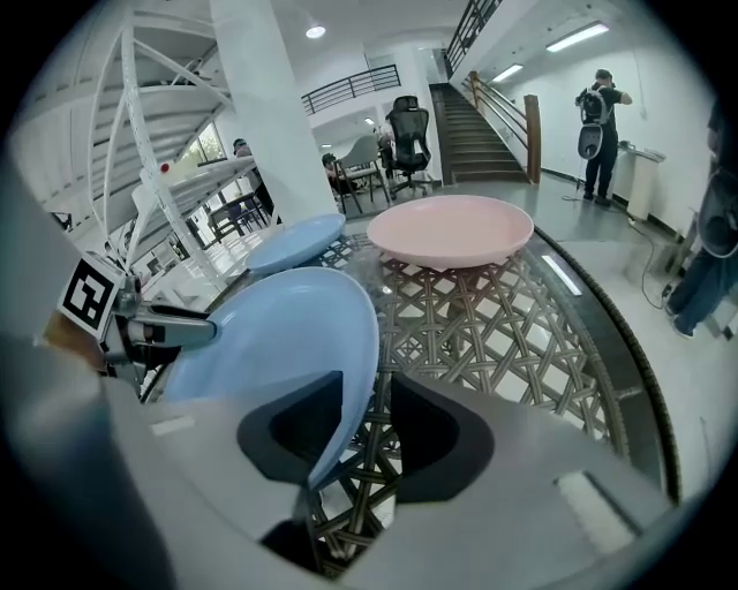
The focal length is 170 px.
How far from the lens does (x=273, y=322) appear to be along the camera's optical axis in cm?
17.9

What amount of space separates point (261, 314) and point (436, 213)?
357 millimetres

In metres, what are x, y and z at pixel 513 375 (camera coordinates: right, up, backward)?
(0.113, -0.070, -0.106)

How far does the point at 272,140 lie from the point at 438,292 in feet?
2.937

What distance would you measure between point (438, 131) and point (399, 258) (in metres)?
2.641

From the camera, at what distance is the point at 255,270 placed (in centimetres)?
30.0

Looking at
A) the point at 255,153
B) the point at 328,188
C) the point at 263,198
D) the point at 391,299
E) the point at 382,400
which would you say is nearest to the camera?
the point at 382,400

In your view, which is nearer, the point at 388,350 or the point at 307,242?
the point at 388,350

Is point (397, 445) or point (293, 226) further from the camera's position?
point (293, 226)

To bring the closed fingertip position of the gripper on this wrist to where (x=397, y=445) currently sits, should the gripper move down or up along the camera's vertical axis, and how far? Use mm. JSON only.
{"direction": "down", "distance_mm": 55}

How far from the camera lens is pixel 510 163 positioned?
1864 millimetres

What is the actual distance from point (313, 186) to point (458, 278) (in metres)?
0.852

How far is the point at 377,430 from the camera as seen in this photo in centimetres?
10.4

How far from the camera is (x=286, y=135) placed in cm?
57.6

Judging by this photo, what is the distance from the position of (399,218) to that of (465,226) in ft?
0.416

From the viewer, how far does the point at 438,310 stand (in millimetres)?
177

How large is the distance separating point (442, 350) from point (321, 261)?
0.266 meters

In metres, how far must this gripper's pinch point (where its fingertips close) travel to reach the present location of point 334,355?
0.040

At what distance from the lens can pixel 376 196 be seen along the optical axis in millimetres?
2421

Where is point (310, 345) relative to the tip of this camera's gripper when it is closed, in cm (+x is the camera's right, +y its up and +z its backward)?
(-4.9, -0.1, -4.6)

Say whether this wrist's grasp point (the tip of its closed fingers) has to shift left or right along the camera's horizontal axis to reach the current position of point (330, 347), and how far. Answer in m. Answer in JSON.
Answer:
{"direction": "left", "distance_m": 0.028}

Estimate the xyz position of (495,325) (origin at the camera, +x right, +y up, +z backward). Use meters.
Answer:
(0.120, -0.037, -0.144)

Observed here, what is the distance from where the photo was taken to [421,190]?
2189mm

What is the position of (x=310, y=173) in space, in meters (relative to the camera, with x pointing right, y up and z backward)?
(-0.296, 0.565, -0.744)

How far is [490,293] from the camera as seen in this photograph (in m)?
0.175

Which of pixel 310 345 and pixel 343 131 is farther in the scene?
pixel 343 131

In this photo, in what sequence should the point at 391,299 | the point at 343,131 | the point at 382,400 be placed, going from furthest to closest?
the point at 343,131
the point at 391,299
the point at 382,400
